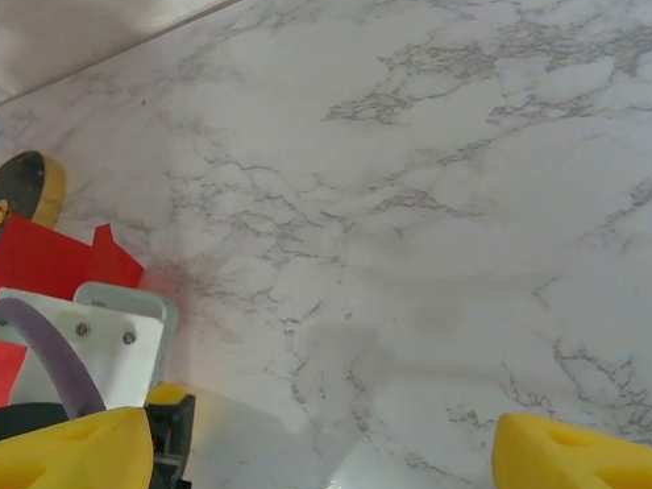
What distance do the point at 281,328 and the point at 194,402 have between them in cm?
6.4

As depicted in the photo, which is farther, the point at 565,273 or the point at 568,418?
the point at 565,273

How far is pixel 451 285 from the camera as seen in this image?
0.264 meters

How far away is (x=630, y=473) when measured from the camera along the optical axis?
71 mm

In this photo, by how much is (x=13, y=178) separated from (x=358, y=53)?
0.389m

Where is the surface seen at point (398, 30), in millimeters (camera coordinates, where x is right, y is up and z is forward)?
(51, 149, 359)

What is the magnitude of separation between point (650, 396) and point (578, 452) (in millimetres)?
161

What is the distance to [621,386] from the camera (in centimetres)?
21.0

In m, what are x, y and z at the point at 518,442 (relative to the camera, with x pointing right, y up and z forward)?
(0.031, -0.032, 0.083)

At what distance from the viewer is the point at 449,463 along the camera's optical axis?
9.07 inches

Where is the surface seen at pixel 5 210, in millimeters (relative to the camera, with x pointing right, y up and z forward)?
(-322, 34, 513)

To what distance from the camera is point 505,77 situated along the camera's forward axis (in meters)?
0.299

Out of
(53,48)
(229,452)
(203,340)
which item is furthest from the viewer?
(53,48)

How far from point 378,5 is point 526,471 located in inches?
14.49

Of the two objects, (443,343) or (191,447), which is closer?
(443,343)

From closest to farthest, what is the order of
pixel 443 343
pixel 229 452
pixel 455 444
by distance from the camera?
pixel 455 444, pixel 443 343, pixel 229 452

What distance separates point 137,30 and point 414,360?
0.478 meters

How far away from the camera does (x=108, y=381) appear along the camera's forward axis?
20.7 centimetres

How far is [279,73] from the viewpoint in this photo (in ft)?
1.341

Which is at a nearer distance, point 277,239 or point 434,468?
point 434,468

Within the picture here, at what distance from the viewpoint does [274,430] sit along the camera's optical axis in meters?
0.281

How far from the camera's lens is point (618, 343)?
0.216 meters

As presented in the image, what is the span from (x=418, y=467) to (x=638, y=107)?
20.2 cm
